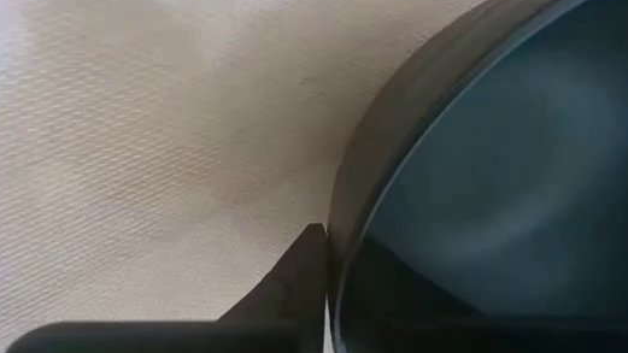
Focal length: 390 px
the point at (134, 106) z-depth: 0.108 meters
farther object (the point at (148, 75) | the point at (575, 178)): the point at (575, 178)
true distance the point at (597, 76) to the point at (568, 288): 0.076 meters
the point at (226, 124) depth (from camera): 0.123 meters
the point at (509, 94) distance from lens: 0.128 meters
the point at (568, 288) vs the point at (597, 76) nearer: the point at (597, 76)
